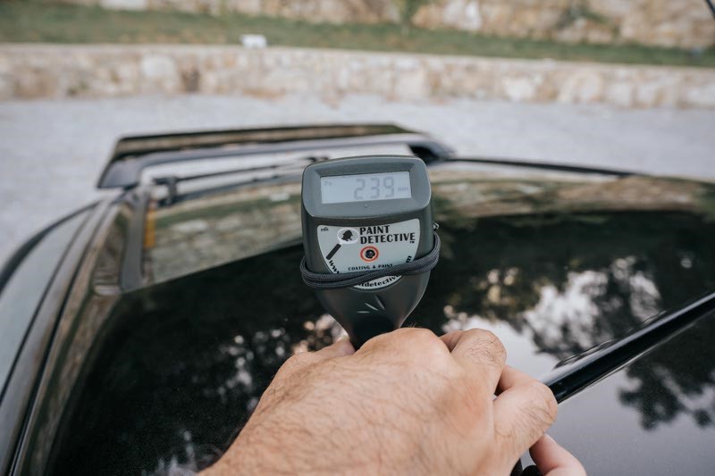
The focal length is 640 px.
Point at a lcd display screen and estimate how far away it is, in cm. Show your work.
Position in the image: (365, 187)
Edge pixels: (320, 190), (409, 184)
Apparent span = √((409 − 320)² + (190 − 184)²) = 89 px
True span ≈ 4.5 cm
Depth = focal length × true span / apparent span = 640 × 4.5 / 89 = 32.4 cm
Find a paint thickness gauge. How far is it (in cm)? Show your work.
Position in the image: (368, 239)
Edge pixels: (366, 157), (368, 338)
Apparent span = √((368 − 366)² + (338 − 157)²) = 181 px
True span ≈ 9.1 cm
Depth = focal length × true span / apparent span = 640 × 9.1 / 181 = 32.2 cm
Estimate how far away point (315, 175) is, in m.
0.32
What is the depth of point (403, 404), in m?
0.26
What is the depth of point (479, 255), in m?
0.47
